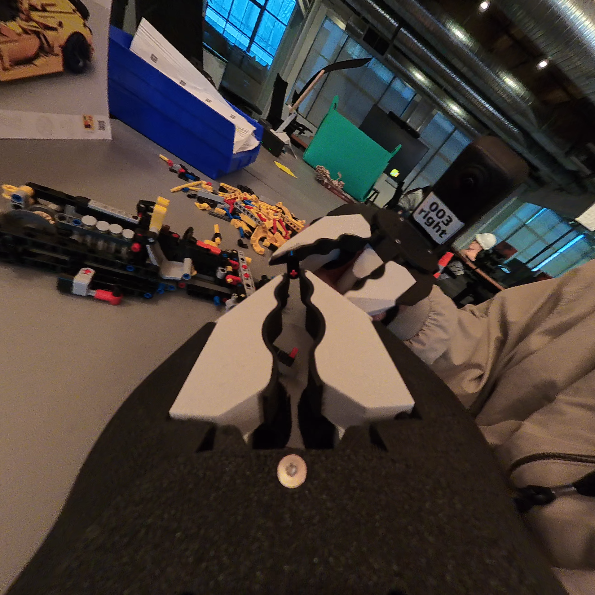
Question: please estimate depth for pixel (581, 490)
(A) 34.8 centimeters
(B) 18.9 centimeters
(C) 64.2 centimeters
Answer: B

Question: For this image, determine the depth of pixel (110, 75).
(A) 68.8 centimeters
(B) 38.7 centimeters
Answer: B

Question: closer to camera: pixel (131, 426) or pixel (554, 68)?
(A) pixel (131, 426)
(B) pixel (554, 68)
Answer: A

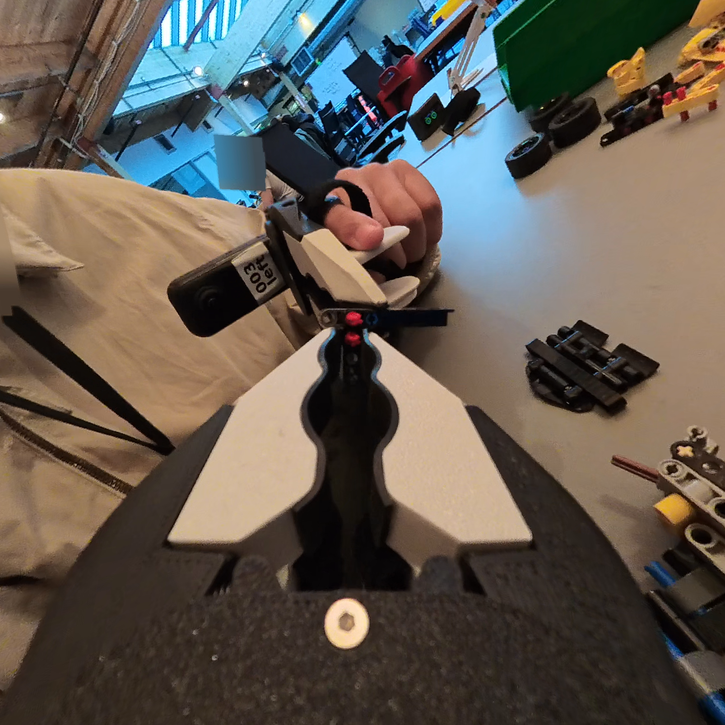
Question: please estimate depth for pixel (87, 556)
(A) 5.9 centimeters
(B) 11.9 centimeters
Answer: A

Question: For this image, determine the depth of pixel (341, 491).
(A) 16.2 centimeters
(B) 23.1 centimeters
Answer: B

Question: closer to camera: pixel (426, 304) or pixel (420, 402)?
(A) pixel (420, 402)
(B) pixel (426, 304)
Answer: A

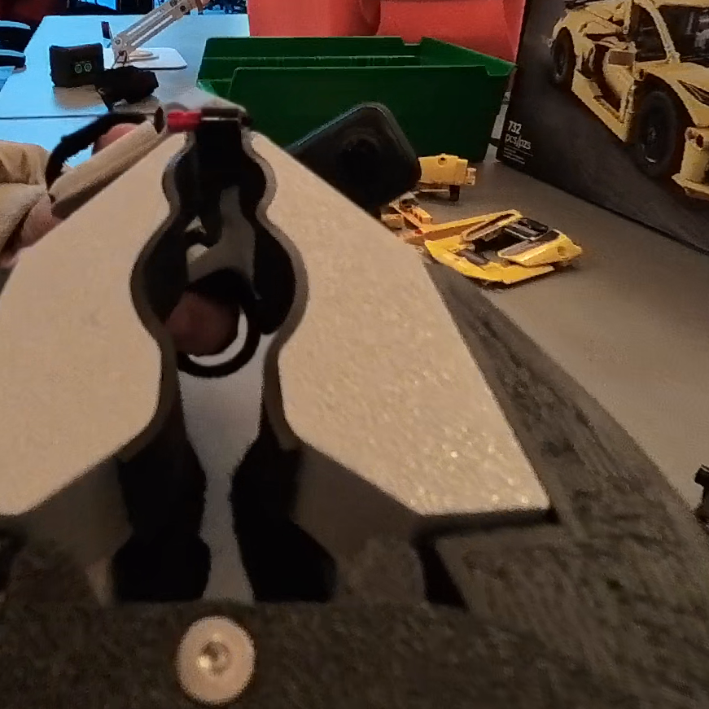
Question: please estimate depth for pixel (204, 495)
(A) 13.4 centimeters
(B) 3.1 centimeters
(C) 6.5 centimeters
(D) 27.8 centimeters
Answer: D

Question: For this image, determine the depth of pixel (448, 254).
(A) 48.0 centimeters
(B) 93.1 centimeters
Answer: A

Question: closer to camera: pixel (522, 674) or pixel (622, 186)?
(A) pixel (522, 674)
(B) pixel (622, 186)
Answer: A

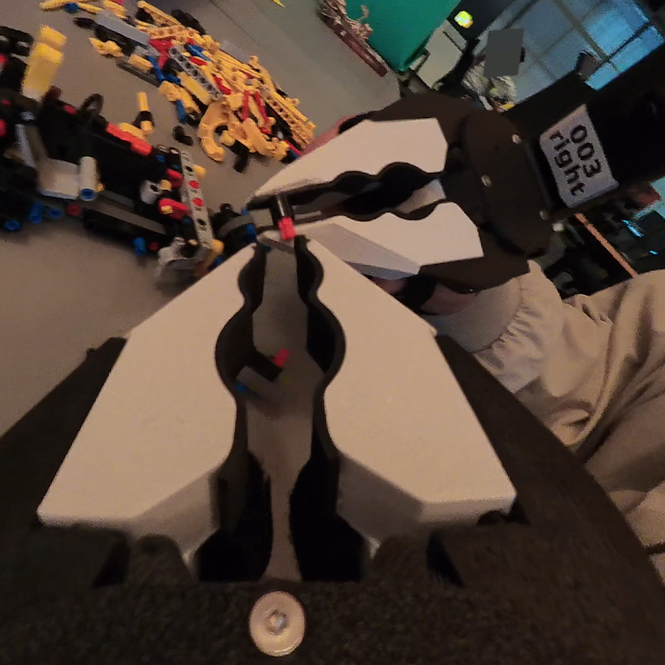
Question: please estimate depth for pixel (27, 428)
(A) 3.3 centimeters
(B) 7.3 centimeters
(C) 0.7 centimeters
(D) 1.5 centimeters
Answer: B

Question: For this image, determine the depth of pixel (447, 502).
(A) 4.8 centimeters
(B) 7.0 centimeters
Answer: B

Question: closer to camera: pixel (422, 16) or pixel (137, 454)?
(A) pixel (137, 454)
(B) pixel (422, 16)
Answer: A

